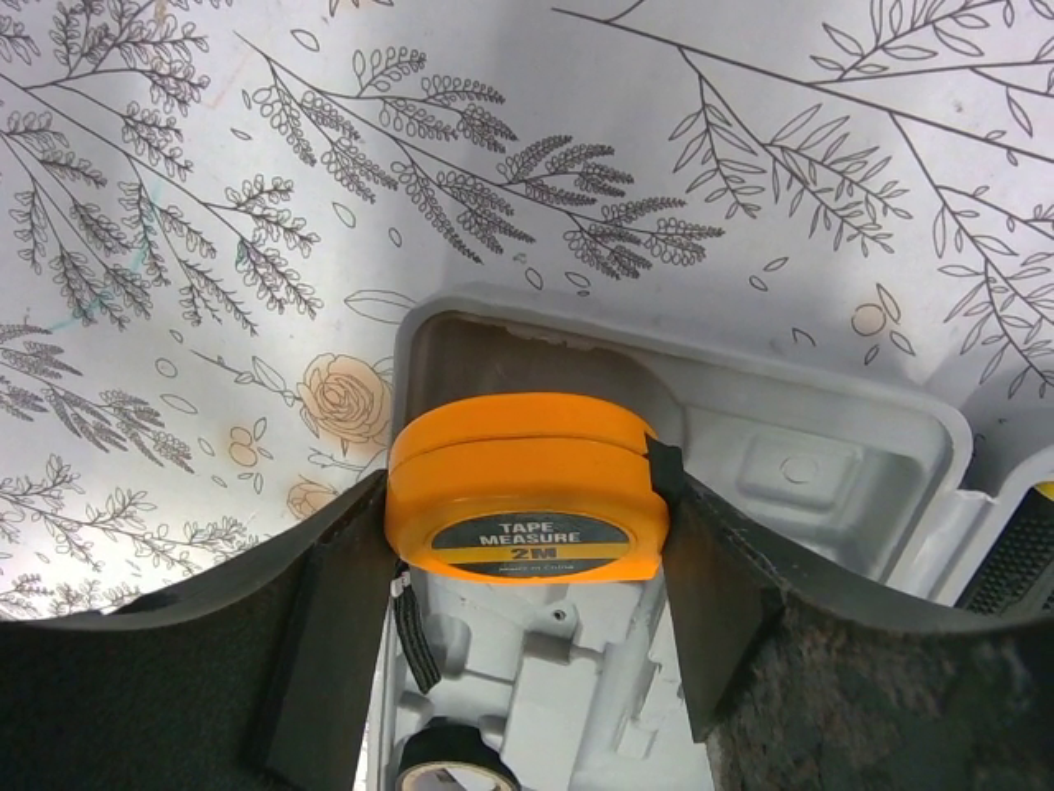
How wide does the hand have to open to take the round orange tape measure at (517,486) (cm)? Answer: 5.0 cm
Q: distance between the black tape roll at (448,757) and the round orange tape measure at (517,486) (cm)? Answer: 13.4 cm
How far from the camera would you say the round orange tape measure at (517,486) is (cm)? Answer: 11.4 cm
